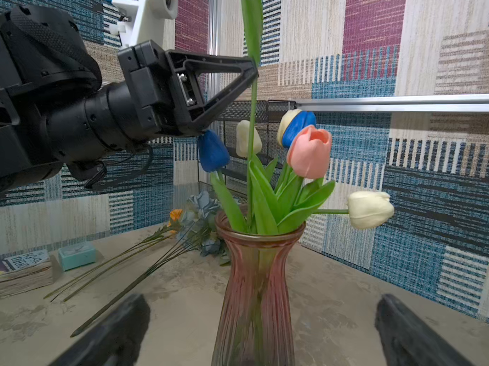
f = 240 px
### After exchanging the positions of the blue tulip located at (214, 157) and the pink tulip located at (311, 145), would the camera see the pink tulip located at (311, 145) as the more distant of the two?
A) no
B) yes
B

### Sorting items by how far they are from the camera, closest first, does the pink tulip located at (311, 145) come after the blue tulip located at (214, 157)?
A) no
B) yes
A

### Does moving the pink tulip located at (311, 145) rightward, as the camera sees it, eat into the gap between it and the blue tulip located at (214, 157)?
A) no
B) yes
A

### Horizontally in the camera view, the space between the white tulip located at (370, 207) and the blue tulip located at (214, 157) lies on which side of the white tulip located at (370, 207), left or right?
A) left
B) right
A

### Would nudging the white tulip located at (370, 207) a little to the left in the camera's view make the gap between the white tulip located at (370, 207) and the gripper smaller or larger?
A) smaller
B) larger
A

